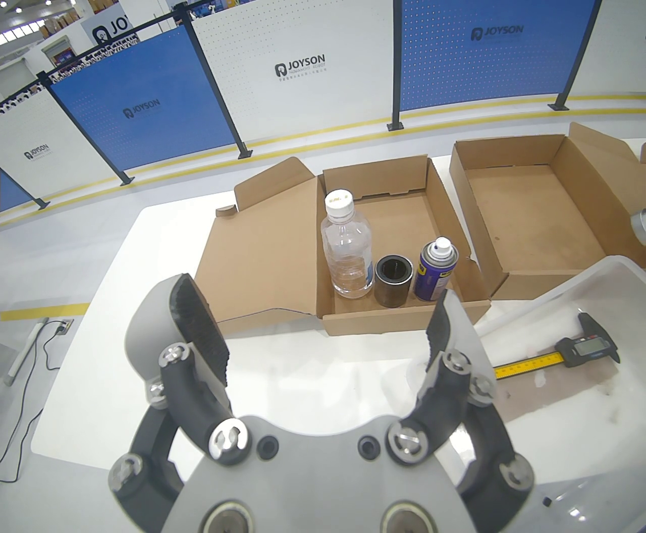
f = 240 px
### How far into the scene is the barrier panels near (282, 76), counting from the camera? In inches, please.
The estimated depth of the barrier panels near (282, 76) from the camera is 75.2 inches.

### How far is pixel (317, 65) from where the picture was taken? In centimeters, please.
Pixel (317, 65) is at a depth of 184.4 centimeters.

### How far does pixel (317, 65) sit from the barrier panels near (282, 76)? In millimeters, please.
The distance separating the barrier panels near (282, 76) and pixel (317, 65) is roughly 291 millimeters.

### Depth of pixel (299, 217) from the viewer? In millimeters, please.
Pixel (299, 217) sits 439 millimeters from the camera.

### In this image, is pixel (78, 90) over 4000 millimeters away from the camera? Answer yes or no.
No

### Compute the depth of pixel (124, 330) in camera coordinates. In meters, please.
Along the camera's viewing axis, pixel (124, 330) is 0.449 meters out.

